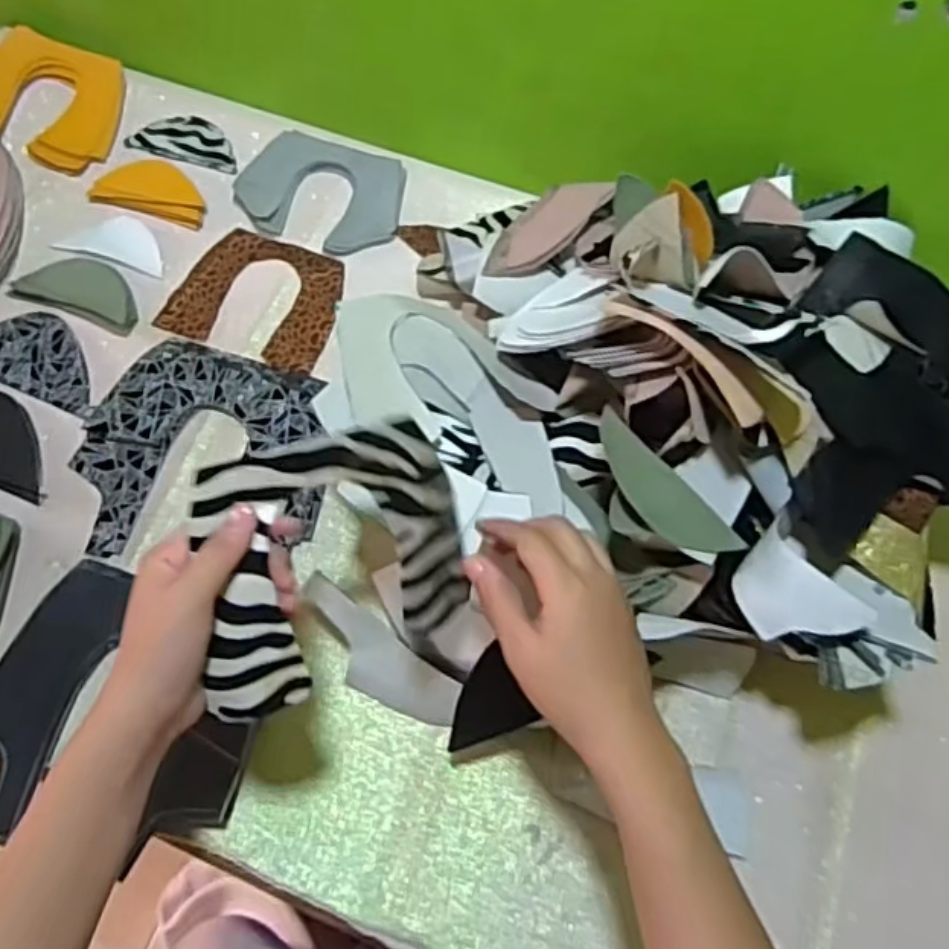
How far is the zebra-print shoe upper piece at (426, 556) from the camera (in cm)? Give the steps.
Edges: (204, 695), (491, 636)
Physical size ≈ 15.4 cm
Size in the image = sqrt((491 - 204)^2 + (695 - 636)^2) = 293 px
Focal length ≈ 850 px
Depth = focal length * physical size / size in the image = 850 * 15.4 / 293 = 44.7 cm
